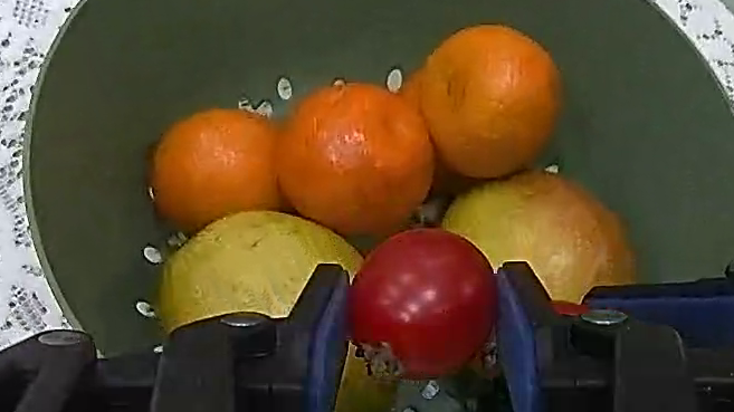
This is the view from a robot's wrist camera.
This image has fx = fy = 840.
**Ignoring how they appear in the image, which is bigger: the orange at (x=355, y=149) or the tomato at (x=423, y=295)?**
the orange

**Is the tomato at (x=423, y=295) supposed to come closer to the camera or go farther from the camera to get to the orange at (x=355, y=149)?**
farther

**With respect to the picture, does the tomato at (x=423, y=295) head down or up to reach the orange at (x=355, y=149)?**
up

